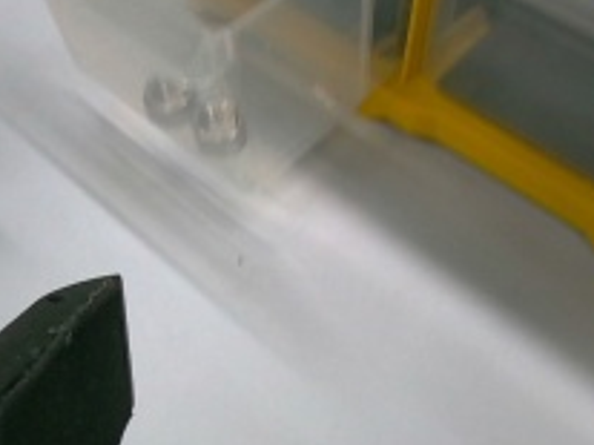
Which is closer to where the photo was taken from, the point at (x=388, y=236) or the drawer at (x=294, y=53)?
a. the point at (x=388, y=236)
b. the drawer at (x=294, y=53)
-> b.
Does the point at (x=345, y=159) lie beyond 20 cm of the camera?
a. No
b. Yes
-> b.
Is the point at (x=569, y=305) in excess of 10 cm from the lens?
a. Yes
b. No
-> a.
what depth is the point at (x=408, y=343) at
a. 10.2 cm
b. 6.8 cm
c. 15.3 cm
d. 23.0 cm
-> d.
